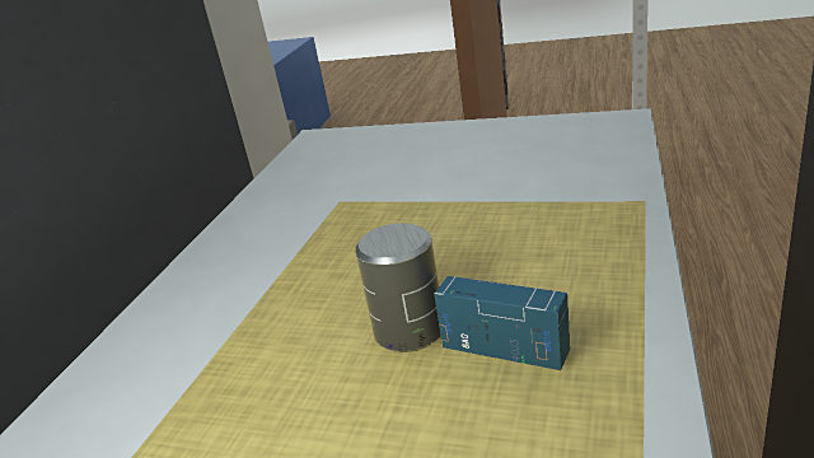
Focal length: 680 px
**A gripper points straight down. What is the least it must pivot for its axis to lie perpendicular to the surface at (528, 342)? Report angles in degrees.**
90

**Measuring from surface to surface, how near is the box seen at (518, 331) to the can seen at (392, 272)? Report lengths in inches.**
0.3

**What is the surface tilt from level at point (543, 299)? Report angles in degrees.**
0

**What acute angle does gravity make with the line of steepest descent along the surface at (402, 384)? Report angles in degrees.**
90

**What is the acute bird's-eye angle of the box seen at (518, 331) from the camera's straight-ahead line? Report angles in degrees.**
58

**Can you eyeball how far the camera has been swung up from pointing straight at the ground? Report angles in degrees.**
62

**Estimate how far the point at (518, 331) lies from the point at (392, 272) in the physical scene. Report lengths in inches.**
5.0

